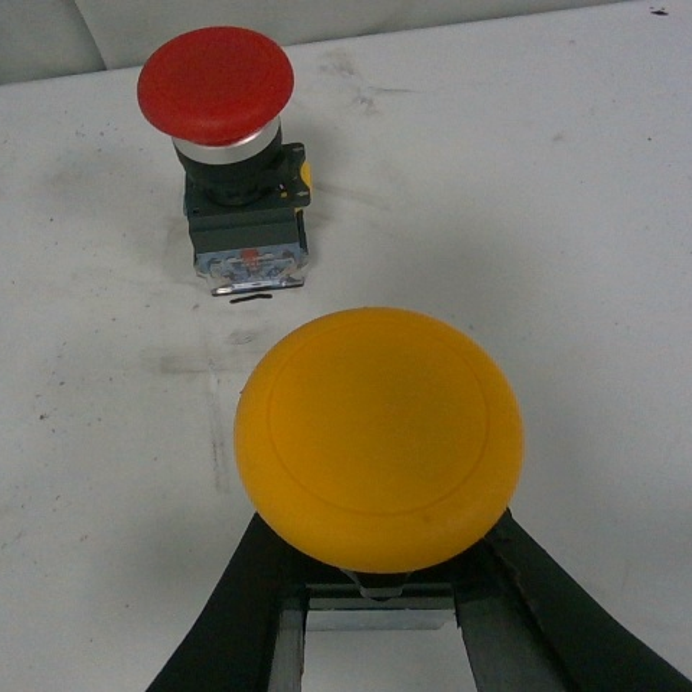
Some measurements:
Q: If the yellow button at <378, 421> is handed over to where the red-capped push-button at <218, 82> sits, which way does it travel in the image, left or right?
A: left
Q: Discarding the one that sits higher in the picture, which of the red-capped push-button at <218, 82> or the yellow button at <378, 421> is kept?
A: the yellow button
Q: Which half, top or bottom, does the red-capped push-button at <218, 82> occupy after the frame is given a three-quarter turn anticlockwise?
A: top
